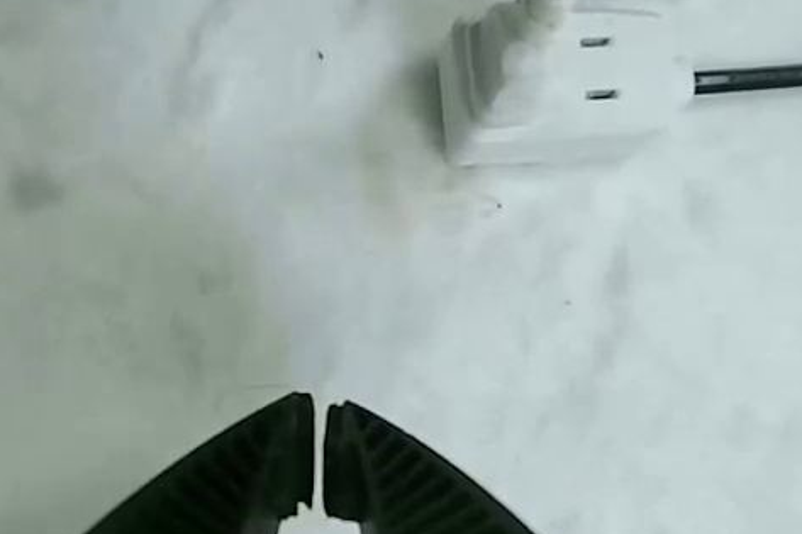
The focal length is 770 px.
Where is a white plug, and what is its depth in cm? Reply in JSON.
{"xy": [546, 99], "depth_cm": 17.5}
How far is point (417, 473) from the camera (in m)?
0.11
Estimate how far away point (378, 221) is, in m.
0.18
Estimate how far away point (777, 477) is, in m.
0.17
